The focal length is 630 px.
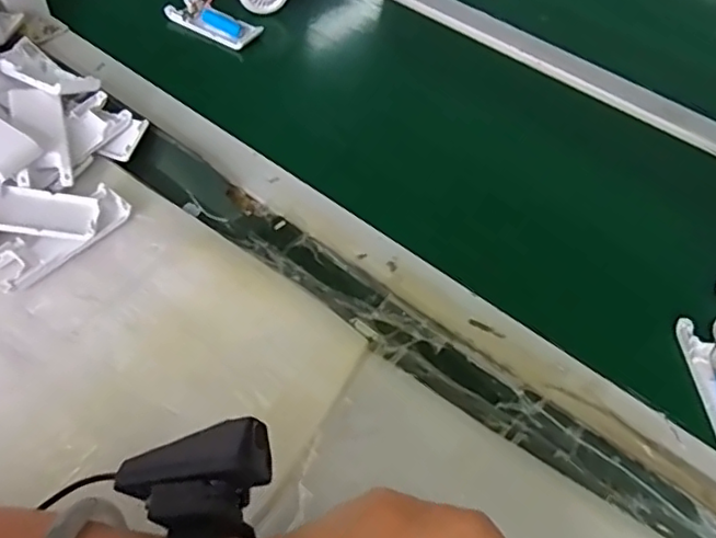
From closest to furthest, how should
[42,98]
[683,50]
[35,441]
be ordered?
[35,441]
[42,98]
[683,50]

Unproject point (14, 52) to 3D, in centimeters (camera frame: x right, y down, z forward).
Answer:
(-31.1, -19.8, 56.7)

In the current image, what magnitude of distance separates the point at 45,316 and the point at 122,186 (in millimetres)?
124

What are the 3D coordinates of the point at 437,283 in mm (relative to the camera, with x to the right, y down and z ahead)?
(62, 9, 492)

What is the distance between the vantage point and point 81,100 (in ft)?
1.75

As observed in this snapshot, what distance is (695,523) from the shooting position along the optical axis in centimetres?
40.3

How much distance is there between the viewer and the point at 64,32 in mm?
637

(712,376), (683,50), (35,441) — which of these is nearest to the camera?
(35,441)

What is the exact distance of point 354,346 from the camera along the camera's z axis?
1.471ft

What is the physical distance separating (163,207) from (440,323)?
0.780ft

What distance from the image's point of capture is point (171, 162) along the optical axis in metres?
0.53

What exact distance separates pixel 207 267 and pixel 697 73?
646mm

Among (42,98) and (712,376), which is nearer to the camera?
(712,376)

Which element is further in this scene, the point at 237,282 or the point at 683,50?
the point at 683,50

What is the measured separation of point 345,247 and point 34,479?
255 millimetres

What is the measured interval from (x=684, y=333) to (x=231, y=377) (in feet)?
1.09

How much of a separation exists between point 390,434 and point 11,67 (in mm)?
443

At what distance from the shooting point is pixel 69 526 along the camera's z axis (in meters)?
0.31

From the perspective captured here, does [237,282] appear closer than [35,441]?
No

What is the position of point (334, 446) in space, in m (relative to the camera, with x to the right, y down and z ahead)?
(-0.014, 0.109, 0.411)

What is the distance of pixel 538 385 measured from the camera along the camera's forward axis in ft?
1.47

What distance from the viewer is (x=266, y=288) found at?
46.9 centimetres

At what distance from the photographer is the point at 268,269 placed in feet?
1.58
